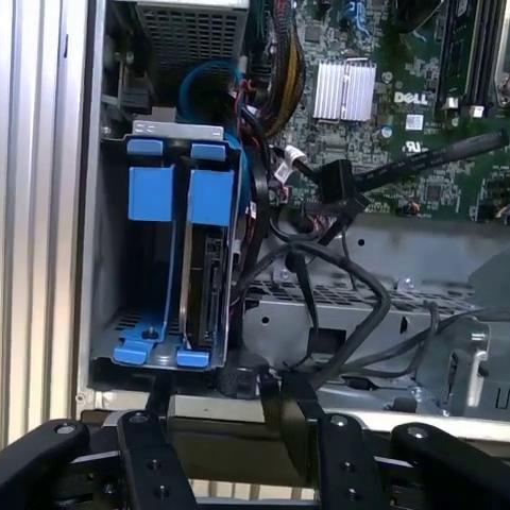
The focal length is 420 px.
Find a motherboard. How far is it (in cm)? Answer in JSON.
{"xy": [469, 190], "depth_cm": 33.4}
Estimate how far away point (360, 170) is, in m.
0.333
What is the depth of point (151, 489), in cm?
8.1
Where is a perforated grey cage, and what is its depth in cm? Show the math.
Location: (190, 32)
Endpoints: (148, 35), (243, 35)
Size in pixels = 243 - 148 = 95 px
Real size ~ 5.0 cm
Depth = focal length * real size / size in pixels = 420 * 5.0 / 95 = 22.1 cm
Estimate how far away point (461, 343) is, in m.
0.223
